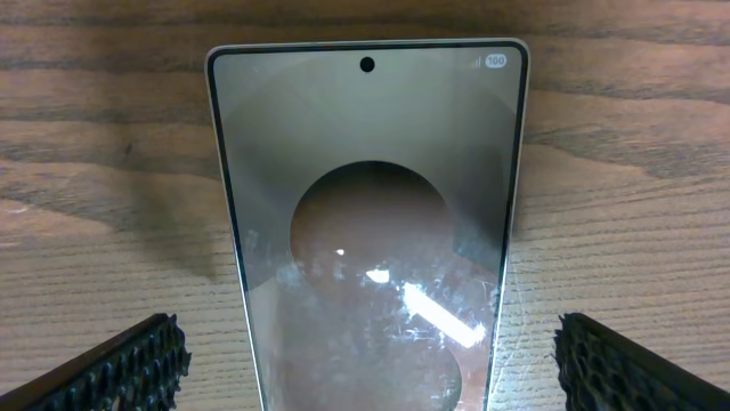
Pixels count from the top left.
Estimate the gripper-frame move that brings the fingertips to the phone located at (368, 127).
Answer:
0.1 cm to the right, then 4.9 cm up, then 2.0 cm forward
